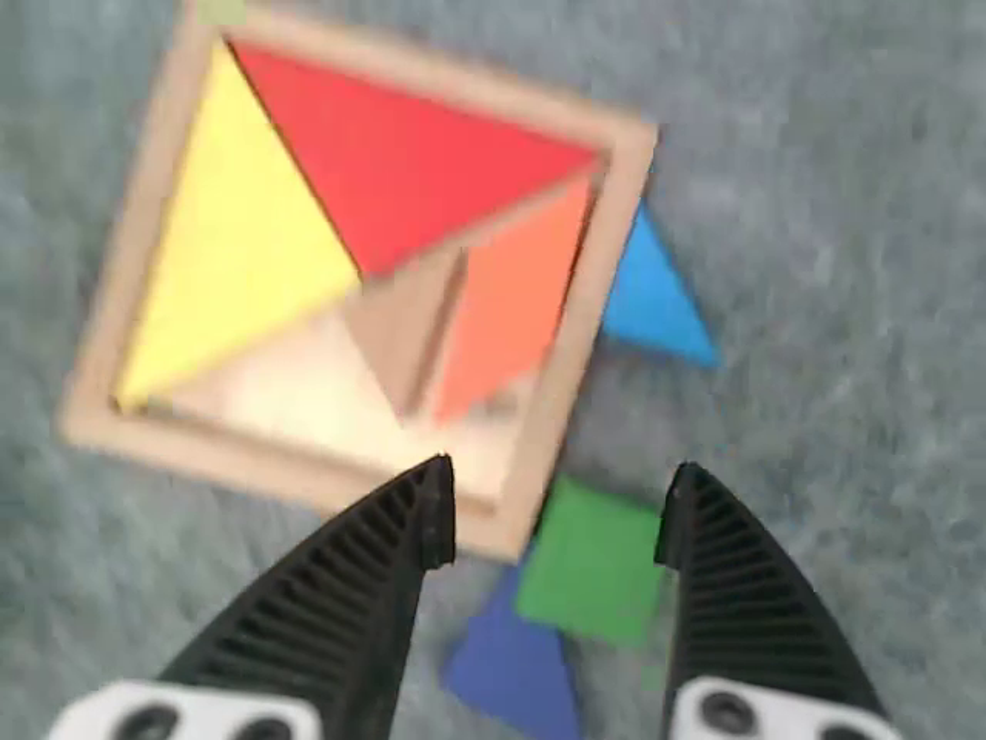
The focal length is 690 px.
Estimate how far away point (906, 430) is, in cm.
19.9
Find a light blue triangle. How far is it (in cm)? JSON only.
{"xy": [655, 301], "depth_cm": 19.2}
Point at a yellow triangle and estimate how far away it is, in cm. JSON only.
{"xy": [233, 248], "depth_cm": 19.1}
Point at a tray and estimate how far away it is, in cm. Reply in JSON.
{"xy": [609, 262], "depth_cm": 19.1}
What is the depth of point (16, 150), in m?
0.194
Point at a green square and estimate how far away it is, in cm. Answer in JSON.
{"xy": [593, 560], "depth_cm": 19.0}
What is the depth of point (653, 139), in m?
0.193
